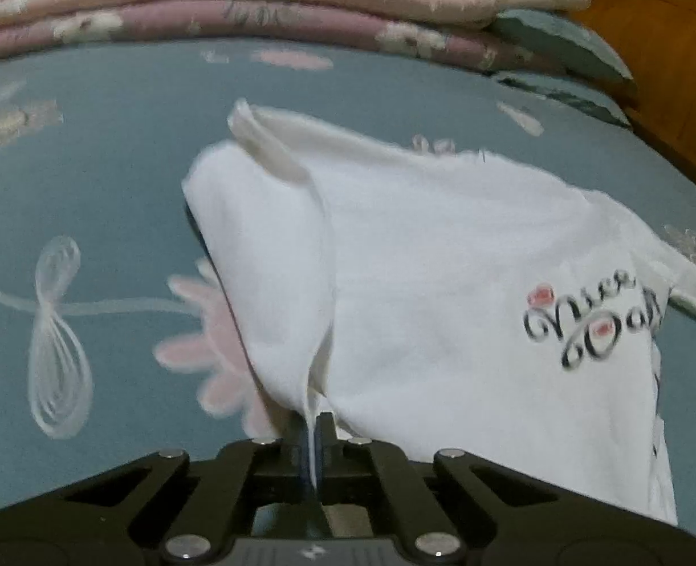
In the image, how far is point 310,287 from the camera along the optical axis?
20.2 cm

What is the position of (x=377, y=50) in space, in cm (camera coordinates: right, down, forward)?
(7.5, -53.3, 87.6)

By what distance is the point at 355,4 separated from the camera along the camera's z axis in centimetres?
82.6

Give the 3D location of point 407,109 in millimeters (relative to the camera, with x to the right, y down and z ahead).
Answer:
(83, -232, 538)

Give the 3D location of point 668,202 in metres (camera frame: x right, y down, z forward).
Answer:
(0.546, -0.148, 0.565)

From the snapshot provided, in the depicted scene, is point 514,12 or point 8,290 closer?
point 8,290

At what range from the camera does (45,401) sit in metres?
0.157

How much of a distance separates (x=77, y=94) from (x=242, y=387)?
52.9cm

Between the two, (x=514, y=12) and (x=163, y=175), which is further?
(x=514, y=12)

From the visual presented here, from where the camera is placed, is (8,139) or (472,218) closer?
(472,218)

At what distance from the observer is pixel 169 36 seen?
0.789 meters

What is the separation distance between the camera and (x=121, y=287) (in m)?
0.219

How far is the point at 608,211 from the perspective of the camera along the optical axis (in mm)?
377

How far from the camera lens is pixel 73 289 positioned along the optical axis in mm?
211

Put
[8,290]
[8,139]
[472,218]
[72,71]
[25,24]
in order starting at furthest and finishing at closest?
[25,24] > [72,71] > [8,139] > [472,218] > [8,290]

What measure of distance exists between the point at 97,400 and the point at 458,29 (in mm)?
1057

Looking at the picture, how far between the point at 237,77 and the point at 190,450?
1.781 ft

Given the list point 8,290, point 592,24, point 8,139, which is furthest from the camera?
point 592,24

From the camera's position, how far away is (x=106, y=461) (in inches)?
5.74

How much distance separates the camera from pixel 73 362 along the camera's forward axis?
176 millimetres

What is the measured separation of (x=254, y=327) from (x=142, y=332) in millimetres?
63

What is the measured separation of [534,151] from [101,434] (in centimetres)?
57.6

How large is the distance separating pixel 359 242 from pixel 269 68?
1.615 ft
